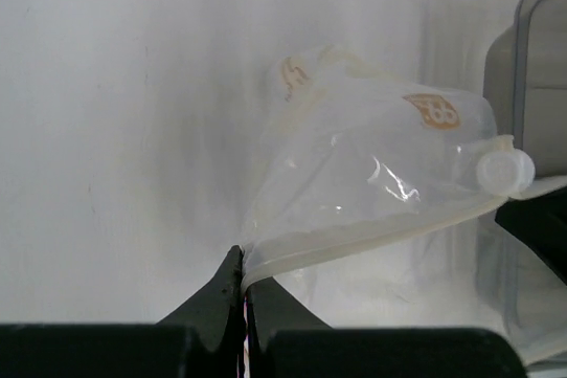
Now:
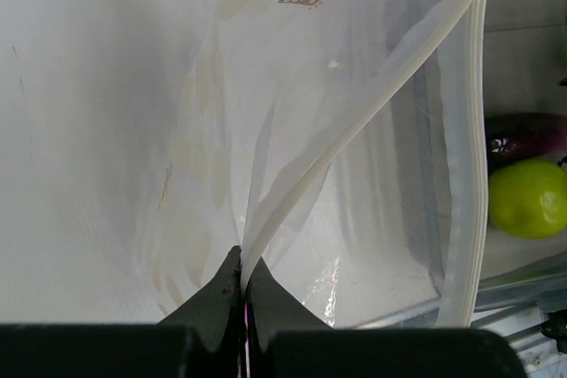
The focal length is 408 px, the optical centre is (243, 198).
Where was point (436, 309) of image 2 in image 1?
hidden
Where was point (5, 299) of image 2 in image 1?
[98, 264]
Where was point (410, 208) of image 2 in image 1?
[486, 254]
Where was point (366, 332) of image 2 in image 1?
on the gripper
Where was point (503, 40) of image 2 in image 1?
out of view
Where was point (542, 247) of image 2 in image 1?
out of view
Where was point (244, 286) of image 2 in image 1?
on the gripper
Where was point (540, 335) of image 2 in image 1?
out of view
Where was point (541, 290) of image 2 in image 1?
out of view
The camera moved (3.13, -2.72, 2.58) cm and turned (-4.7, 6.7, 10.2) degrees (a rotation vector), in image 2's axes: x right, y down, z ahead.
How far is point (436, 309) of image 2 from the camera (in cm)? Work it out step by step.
In image 1: hidden, so can't triangulate
Estimated depth ≈ 41.0 cm
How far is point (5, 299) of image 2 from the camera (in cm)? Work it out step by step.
In image 1: (98, 264)
Lens distortion: small
Without the rotation = (98, 264) rotated by (4.7, -6.7, -10.2) degrees = (56, 262)
Shift in x = 56 − 5 = 51 px
Pixels from centre = 56 − 243 = -187 px
Depth = (focal length × move right − pixels from centre × move ahead) ÷ shift = (408 × 3.13 − (-187) × 2.58) ÷ 51 = (1277.04 − (-482.46)) ÷ 51 = 1759.5 ÷ 51 = 34.5 cm
